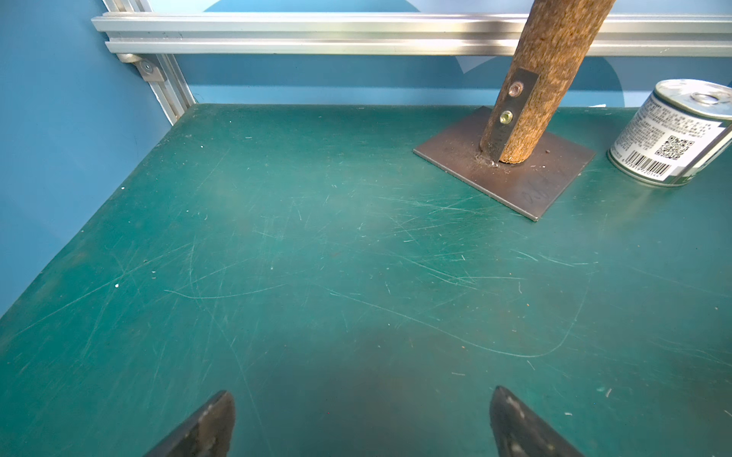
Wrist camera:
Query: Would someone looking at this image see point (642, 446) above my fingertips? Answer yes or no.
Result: No.
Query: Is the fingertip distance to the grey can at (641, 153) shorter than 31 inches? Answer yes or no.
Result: Yes.
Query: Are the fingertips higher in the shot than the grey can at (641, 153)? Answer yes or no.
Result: No.
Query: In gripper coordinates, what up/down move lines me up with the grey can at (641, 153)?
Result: Up by 2.0 inches.
